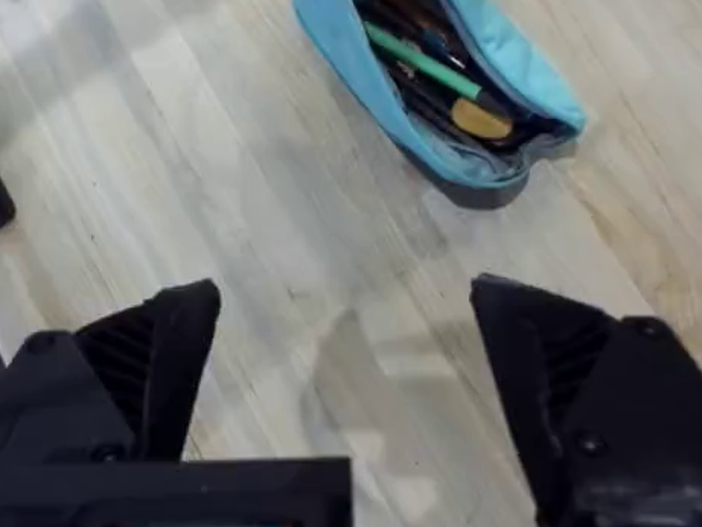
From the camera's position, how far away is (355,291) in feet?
1.359

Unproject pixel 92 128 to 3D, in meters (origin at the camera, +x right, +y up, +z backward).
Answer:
(-0.214, 0.112, -0.454)

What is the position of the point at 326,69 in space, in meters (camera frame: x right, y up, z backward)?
(-0.019, 0.149, -0.424)

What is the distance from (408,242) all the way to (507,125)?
0.347 ft

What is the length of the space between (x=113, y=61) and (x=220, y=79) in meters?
0.096

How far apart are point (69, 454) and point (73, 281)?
1.257 ft

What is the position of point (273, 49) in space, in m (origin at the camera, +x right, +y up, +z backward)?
(-0.061, 0.168, -0.431)

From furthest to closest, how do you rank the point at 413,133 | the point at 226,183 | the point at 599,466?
the point at 226,183
the point at 413,133
the point at 599,466

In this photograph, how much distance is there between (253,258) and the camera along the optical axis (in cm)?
42.8

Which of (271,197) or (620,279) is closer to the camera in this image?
(620,279)

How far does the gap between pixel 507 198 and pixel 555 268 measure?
59 mm

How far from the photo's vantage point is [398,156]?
1.354 feet

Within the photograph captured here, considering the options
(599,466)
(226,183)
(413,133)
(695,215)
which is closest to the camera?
(599,466)

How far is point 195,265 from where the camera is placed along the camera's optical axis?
43.5 centimetres

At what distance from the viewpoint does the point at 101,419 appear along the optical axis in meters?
0.116

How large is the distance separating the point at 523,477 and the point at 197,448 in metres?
0.240

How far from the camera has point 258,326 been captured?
1.395ft

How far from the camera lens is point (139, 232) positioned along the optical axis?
44.3cm

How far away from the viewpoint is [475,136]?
378mm

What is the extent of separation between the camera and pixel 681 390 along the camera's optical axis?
118mm

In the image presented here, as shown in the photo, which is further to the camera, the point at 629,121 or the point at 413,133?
the point at 629,121

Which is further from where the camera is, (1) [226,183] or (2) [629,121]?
(1) [226,183]

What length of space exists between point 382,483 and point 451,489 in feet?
0.159
